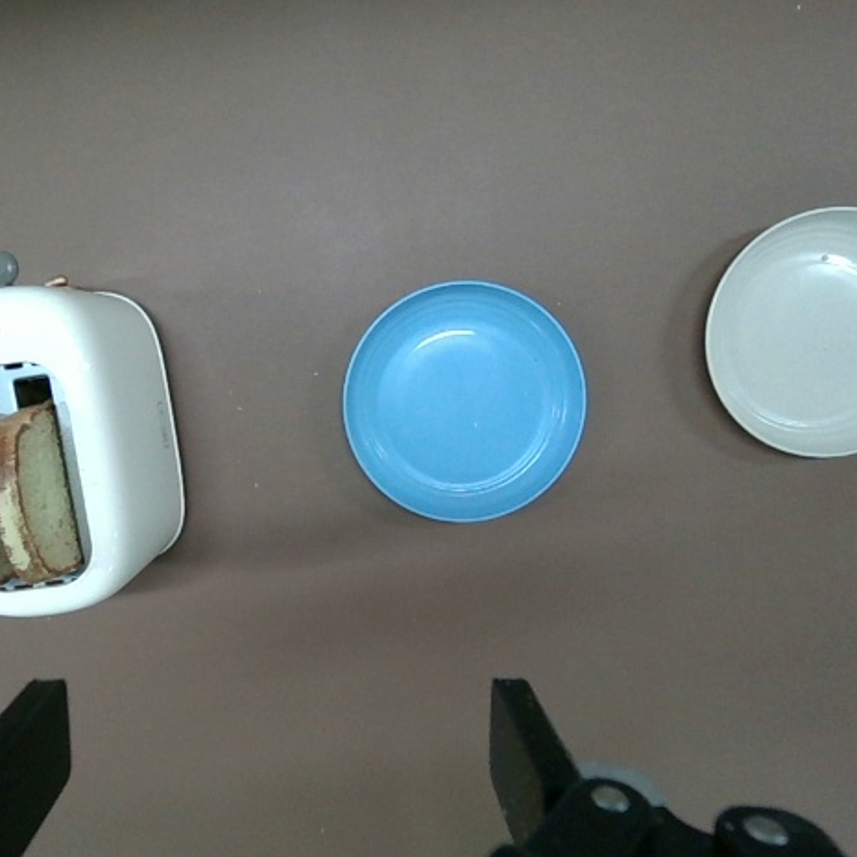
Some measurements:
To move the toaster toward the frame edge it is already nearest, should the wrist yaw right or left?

right

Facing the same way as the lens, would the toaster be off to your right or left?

left

